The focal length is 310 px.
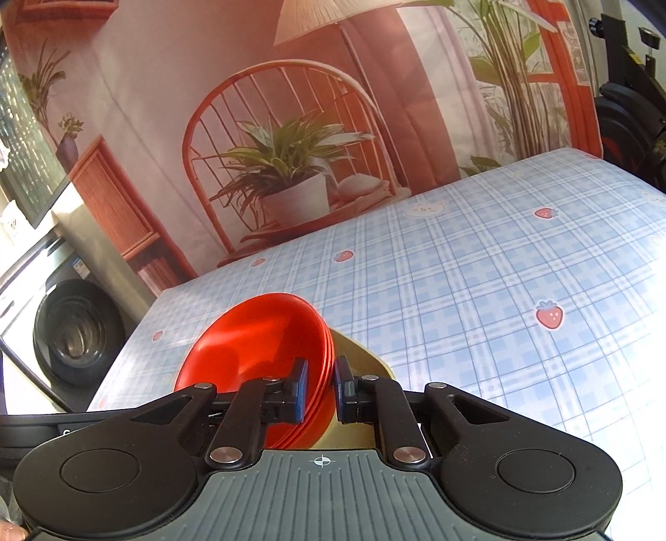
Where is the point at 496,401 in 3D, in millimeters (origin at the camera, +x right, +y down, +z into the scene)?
(123, 77, 181)

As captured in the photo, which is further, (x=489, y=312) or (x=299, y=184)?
(x=299, y=184)

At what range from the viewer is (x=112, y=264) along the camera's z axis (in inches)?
48.75

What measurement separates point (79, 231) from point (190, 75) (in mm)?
1122

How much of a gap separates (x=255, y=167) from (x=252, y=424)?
595 mm

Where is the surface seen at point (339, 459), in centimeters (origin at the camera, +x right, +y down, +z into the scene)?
(0.4, 3.5, 5.7)

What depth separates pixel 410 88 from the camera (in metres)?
0.464

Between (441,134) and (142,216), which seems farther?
(142,216)

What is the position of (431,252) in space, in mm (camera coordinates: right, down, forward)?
(129, -44, 342)

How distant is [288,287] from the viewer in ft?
1.411

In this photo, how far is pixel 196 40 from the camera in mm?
412

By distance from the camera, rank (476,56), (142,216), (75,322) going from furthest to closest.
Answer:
(75,322)
(142,216)
(476,56)

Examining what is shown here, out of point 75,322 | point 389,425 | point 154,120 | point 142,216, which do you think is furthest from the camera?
point 75,322

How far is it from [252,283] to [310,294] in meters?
0.141

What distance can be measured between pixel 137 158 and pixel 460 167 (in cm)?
70.0

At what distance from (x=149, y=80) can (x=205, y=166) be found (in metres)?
0.239

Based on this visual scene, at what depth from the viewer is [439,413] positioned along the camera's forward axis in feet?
0.243

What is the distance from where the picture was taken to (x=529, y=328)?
208 mm

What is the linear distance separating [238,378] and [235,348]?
0.066 feet

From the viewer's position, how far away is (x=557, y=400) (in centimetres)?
15.4

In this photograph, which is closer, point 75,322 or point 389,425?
point 389,425

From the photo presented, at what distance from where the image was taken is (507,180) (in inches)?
15.19

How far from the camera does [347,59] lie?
0.437 m
